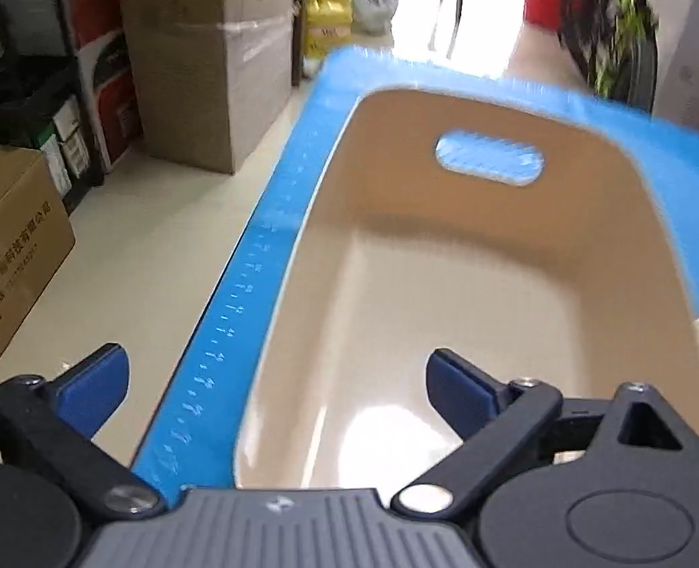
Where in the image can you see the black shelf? 11,62
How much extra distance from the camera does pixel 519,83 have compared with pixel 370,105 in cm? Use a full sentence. The distance from the camera to pixel 519,83 exceeds that to pixel 370,105 by 26.7 cm.
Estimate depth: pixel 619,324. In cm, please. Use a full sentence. Seen from the camera, pixel 619,324 lies at a depth of 27.7 cm.
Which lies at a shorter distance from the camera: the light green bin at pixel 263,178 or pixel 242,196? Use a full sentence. I can't see the light green bin here.
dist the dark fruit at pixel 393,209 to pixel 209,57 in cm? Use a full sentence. There isn't a dark fruit in this view.
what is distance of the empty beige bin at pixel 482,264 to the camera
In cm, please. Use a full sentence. The empty beige bin at pixel 482,264 sits 37.4 cm from the camera.
